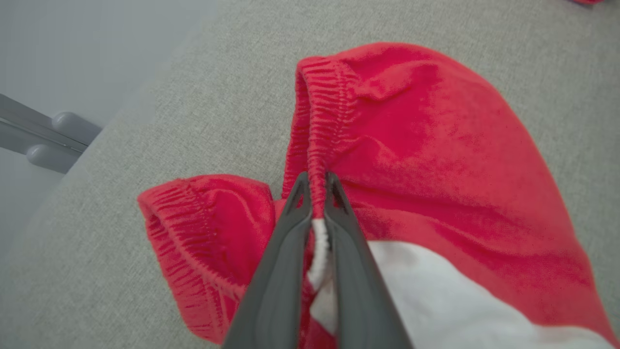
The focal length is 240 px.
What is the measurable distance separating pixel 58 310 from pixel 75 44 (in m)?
0.434

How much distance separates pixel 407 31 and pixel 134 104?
0.245 meters

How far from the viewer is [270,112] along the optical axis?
6.84 inches

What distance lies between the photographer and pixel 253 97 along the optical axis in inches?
7.13

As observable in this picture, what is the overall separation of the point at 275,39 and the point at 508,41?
7.19 inches

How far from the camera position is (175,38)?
50.6cm

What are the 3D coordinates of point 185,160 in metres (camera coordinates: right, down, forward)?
(-0.089, -0.005, 0.170)

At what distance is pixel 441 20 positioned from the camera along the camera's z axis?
0.186 meters

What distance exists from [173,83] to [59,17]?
331 mm

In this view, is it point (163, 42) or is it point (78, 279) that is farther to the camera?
point (163, 42)

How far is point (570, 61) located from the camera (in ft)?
0.538

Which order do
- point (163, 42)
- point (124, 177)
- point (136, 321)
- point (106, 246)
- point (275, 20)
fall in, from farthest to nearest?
point (163, 42)
point (275, 20)
point (124, 177)
point (106, 246)
point (136, 321)

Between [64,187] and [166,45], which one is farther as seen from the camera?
[166,45]

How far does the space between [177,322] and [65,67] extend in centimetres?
48.0

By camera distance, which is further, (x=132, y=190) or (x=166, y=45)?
(x=166, y=45)

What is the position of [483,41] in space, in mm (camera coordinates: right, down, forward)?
(132, -96, 175)

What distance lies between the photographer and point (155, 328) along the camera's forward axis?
132mm

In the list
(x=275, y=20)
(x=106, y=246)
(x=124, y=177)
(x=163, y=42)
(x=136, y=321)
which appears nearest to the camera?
(x=136, y=321)

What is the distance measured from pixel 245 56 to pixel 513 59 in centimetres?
20.7

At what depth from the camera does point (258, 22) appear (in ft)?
0.705

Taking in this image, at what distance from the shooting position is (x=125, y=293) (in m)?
0.142

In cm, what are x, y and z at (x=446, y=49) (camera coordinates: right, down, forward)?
(10.3, -8.9, 17.6)

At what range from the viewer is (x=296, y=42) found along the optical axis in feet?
0.645
